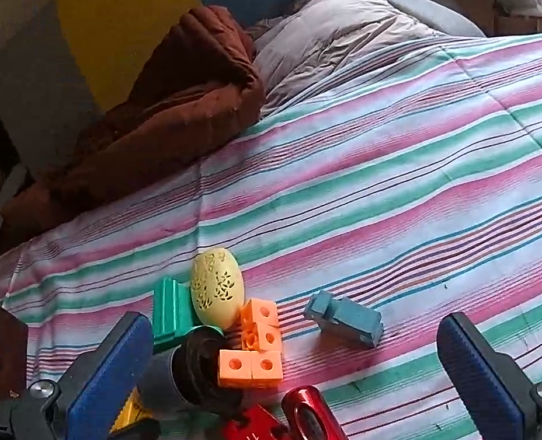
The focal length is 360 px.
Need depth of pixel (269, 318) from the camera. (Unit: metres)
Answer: Pixel (269, 318) sits about 0.240 m away.
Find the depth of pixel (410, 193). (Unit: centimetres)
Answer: Looks like 28.0 cm.
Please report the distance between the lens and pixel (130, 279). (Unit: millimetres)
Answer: 343 mm or so.
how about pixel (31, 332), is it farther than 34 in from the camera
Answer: no
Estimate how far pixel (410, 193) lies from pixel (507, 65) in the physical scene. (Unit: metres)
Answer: Roughly 0.236 m in a straight line.
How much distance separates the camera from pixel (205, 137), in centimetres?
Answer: Close to 39.4 cm.
